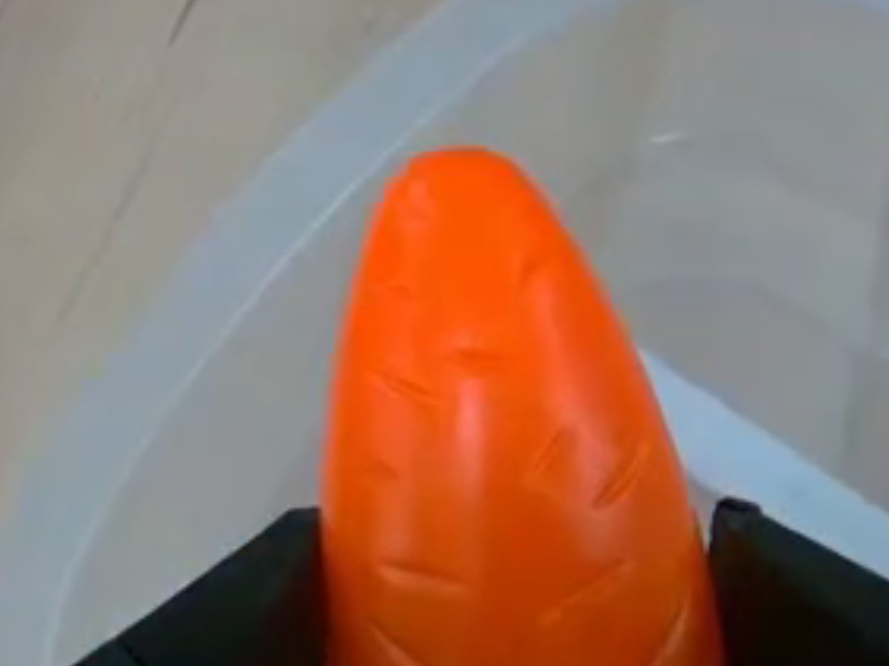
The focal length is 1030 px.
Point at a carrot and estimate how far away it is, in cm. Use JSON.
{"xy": [524, 661], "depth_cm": 8.2}
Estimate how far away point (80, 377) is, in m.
0.175
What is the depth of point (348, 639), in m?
0.089
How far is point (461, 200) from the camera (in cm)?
9.5
